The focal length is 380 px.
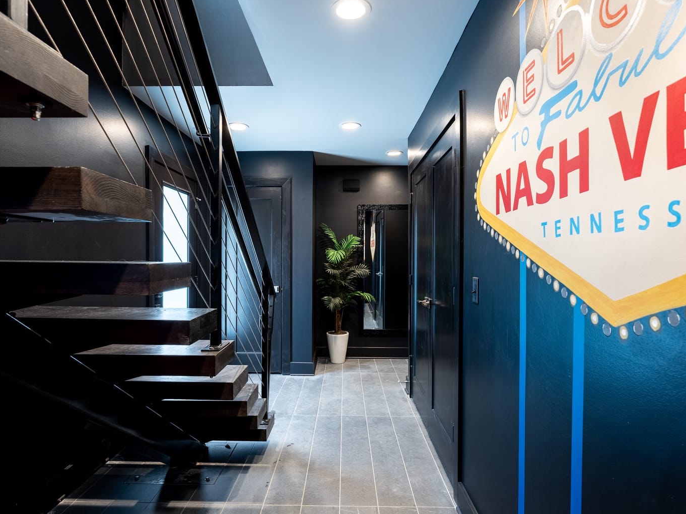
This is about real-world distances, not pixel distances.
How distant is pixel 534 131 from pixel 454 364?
4.41ft

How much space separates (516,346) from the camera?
4.51 feet

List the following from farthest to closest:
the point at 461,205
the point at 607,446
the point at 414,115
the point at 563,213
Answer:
the point at 414,115 → the point at 461,205 → the point at 563,213 → the point at 607,446

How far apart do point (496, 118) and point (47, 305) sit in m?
2.20

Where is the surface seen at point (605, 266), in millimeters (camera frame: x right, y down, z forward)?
(610, 23, 887)

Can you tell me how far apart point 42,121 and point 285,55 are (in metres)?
1.28

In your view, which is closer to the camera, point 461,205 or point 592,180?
point 592,180

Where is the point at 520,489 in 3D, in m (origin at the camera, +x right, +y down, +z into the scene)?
(0.62, 0.82, 1.34)

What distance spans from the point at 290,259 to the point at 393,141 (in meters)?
1.66

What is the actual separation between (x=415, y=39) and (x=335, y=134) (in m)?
1.64

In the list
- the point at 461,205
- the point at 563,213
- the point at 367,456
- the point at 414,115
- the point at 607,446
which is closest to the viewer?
the point at 607,446

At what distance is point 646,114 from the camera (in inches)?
30.2

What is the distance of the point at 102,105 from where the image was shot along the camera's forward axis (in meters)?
2.23

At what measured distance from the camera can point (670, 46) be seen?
28.0 inches

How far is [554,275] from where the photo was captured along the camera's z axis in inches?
43.6

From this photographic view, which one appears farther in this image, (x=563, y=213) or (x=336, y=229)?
(x=336, y=229)

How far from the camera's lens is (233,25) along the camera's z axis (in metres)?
2.07

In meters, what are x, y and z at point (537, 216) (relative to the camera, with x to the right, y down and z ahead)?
(0.61, -0.13, 1.20)

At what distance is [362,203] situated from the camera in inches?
194

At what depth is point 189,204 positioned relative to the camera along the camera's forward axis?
3.70 metres

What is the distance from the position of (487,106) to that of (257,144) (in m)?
2.78

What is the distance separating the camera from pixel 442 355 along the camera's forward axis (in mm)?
2434

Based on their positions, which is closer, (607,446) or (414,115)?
(607,446)
